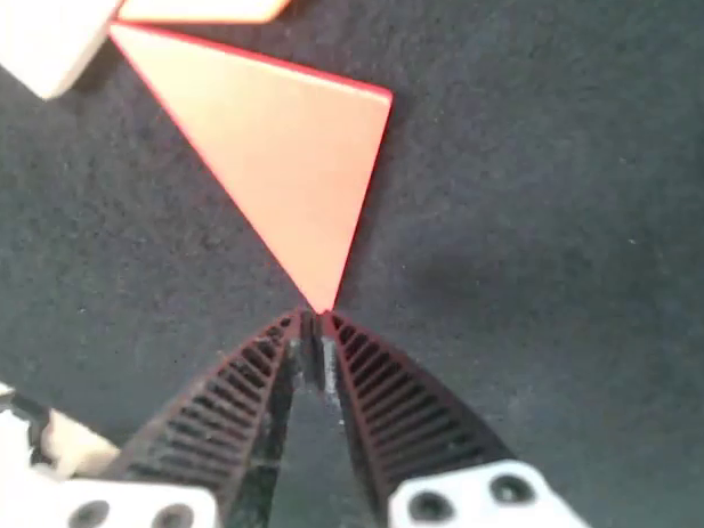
The nearer to the camera, of pixel <509, 183> and pixel <40, 419>, is pixel <509, 183>.
The red large triangle at <284, 148> appears at a camera distance of 0.136 metres.
Pixel <135, 386> lies at roughly 0.178 metres from the camera.
From where the picture was taken, pixel <389, 380> is about 0.103 metres away.
The estimated depth of pixel <433, 487> from the camera is 0.077 metres.
The nearer to the camera, of pixel <380, 169> and pixel <197, 324>, is pixel <380, 169>.
Between pixel <389, 380> and pixel <509, 183>, the distance is 0.069 metres.
